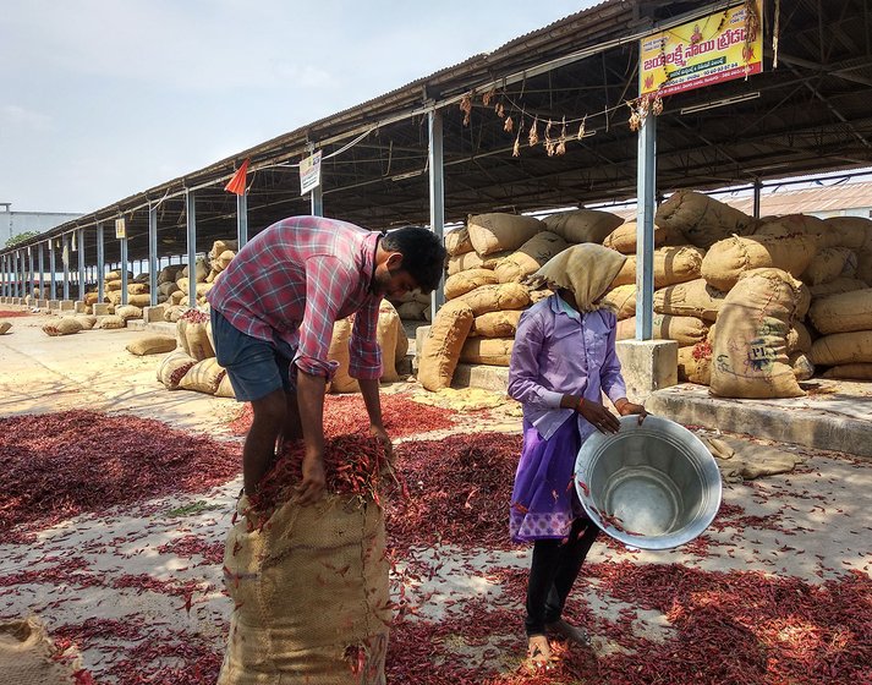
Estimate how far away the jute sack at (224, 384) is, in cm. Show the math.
Opposite edges: (226, 373), (226, 398)
True size ≈ 35.5 cm
Size in pixels = 398 - 373 = 25 px
Focal length ≈ 610 px
Depth = focal length * true size / size in pixels = 610 * 35.5 / 25 = 866.2 cm
